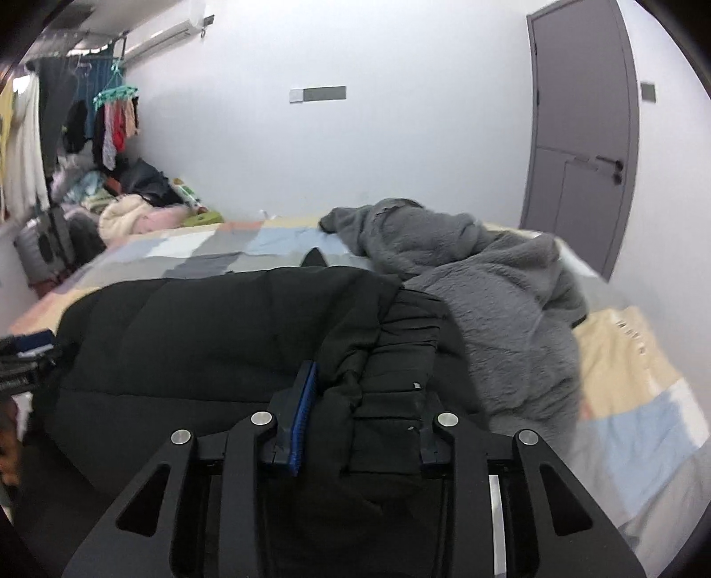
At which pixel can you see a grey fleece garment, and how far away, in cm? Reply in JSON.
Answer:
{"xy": [489, 303], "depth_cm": 27.3}

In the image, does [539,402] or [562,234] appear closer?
[539,402]

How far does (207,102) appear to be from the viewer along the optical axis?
1.227m

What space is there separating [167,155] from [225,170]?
504 mm

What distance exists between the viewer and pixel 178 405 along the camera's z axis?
13.8 centimetres

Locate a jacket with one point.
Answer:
[400,369]

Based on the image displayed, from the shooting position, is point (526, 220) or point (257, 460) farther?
point (526, 220)

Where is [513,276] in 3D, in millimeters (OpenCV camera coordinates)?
(211, -25, 314)

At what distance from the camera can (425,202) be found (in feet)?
5.194

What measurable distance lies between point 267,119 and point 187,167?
643mm

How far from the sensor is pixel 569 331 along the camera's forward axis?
240 millimetres

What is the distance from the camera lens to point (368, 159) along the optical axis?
1.461 m

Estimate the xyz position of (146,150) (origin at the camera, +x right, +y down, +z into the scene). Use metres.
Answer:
(-1.476, -1.048, 1.341)

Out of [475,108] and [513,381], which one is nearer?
[513,381]

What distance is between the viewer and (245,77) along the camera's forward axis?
3.816 ft

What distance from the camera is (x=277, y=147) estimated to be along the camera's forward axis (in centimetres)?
142.3

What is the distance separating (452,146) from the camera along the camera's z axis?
138.6cm

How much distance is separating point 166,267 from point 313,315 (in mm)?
574

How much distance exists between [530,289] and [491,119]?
1.563m
